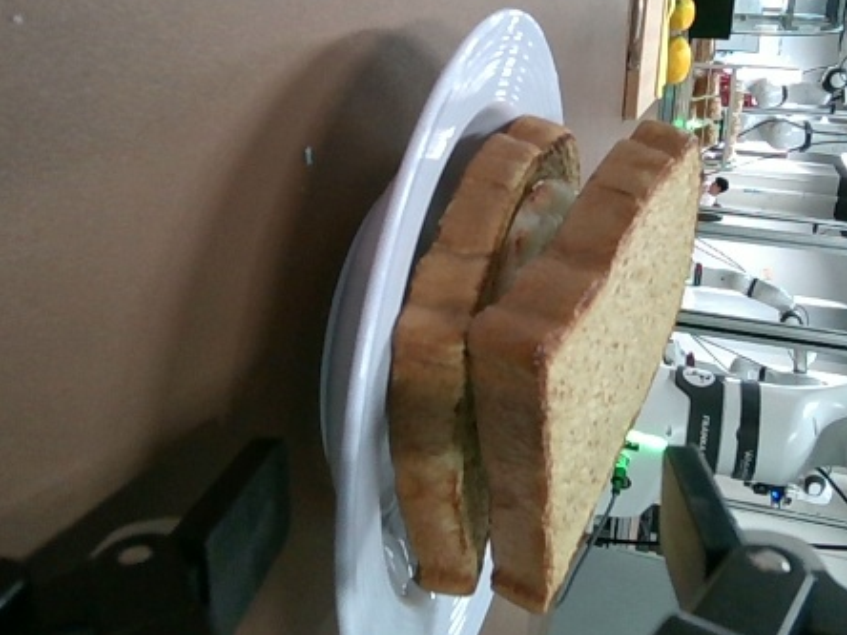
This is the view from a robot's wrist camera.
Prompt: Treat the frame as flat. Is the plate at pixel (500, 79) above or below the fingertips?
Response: above

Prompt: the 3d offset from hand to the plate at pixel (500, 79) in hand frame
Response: 0.4 centimeters right / 9.7 centimeters up / 7.2 centimeters forward

